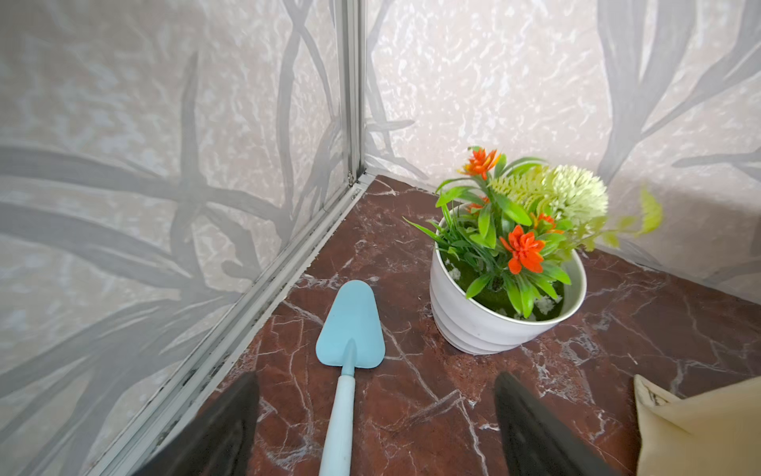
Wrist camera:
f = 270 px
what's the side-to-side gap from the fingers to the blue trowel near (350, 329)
3.1 centimetres left
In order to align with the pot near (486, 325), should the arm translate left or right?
Right
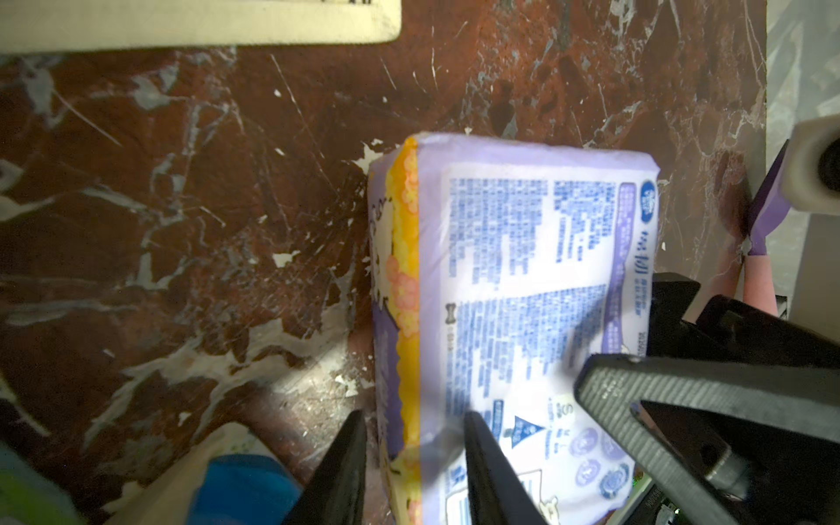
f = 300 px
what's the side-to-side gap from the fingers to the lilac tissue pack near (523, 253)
3.1 centimetres right
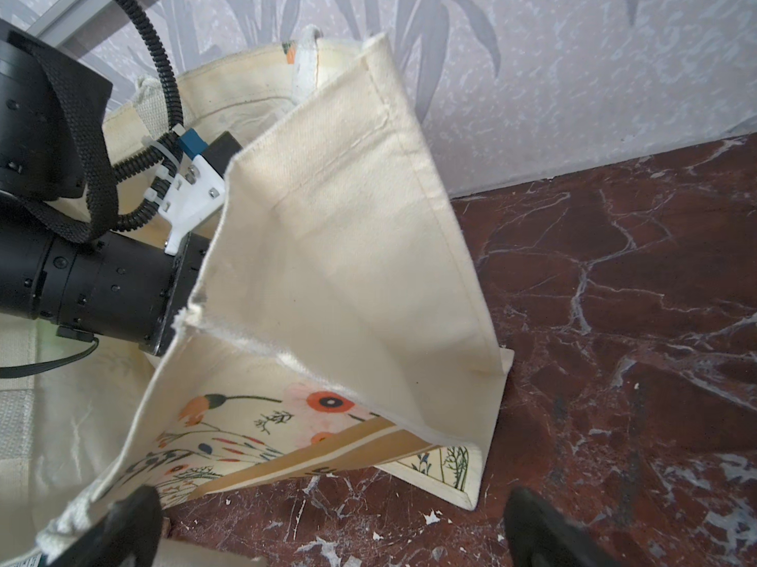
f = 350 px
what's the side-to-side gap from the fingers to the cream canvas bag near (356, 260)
1.3 centimetres right
